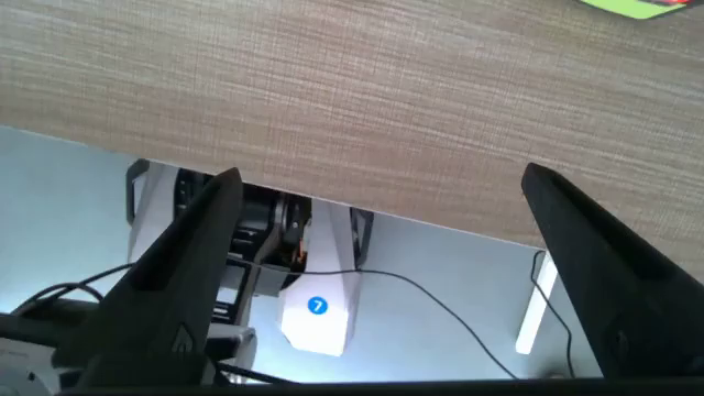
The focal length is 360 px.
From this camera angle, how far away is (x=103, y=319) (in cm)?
6.8

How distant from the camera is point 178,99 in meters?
0.260

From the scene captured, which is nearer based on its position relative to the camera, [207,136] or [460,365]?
[207,136]

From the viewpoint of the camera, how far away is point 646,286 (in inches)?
2.85

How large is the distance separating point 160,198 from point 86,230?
18.56 inches

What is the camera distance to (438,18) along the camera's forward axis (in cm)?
23.5

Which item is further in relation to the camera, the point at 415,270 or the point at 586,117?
the point at 415,270

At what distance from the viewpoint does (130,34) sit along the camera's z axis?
0.251m

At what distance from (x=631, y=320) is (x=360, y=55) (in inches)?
8.46

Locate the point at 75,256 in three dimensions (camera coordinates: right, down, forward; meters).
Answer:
(-0.895, 0.198, 1.149)

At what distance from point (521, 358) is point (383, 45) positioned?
1249 mm

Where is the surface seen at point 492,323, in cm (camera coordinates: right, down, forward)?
(45.0, 41.0, 114.5)

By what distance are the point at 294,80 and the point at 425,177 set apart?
0.116 metres

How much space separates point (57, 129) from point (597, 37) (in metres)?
0.390

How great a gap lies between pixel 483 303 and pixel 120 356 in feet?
3.943

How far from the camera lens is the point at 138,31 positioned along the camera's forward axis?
25.0 centimetres

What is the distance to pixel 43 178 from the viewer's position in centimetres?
108.4

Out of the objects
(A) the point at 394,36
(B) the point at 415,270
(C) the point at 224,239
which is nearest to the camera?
(C) the point at 224,239

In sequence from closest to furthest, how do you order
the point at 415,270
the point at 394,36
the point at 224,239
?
the point at 224,239
the point at 394,36
the point at 415,270

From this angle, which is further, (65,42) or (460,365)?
(460,365)

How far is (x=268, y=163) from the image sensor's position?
10.48 inches

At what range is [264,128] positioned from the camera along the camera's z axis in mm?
261

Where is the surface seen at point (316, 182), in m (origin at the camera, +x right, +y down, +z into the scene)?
(-0.026, -0.010, 0.268)
